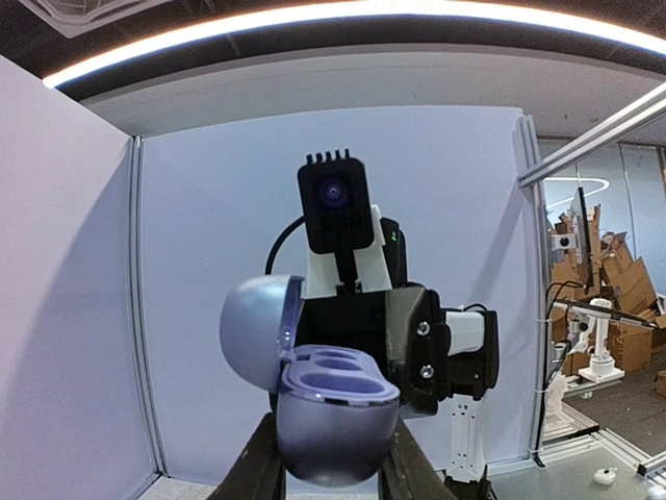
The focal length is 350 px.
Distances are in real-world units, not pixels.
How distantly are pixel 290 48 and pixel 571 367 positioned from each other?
2673 millimetres

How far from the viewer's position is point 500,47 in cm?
224.9

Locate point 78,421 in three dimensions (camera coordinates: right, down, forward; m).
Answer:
(-0.533, 0.373, 0.556)

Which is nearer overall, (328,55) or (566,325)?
(566,325)

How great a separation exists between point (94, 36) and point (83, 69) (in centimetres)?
37.4

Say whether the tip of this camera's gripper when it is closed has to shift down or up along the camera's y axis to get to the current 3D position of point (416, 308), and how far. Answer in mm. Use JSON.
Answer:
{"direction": "up", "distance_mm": 23}

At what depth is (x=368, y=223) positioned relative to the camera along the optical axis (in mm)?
184

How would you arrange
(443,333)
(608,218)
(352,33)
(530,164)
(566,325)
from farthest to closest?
(608,218)
(352,33)
(566,325)
(530,164)
(443,333)

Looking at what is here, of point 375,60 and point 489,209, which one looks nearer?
point 489,209

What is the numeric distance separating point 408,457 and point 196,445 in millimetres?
964

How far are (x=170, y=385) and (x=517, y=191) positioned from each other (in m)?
1.018

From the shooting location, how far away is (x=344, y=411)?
6.5 centimetres

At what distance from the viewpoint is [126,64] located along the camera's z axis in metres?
2.268

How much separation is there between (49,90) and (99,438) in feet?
2.506

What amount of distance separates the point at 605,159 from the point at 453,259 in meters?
4.156

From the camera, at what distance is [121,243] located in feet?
2.669

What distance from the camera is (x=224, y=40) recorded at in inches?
88.30

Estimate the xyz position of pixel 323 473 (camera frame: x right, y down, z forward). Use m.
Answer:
(-0.002, 0.050, 0.067)

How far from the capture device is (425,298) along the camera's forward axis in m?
0.165

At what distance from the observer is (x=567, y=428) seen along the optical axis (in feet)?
2.669

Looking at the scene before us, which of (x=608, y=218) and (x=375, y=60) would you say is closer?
(x=375, y=60)

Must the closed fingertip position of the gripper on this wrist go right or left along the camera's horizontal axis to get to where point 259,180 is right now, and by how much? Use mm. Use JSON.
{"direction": "left", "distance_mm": 171}

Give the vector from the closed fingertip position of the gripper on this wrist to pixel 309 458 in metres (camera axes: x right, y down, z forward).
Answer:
(-0.005, -0.007, -0.027)

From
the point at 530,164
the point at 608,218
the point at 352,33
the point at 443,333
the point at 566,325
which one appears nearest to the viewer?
the point at 443,333

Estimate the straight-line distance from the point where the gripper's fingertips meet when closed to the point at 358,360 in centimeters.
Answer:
2.2

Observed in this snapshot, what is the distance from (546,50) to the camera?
2.243 meters

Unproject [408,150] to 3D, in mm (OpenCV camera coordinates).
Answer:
(185, -223, 808)
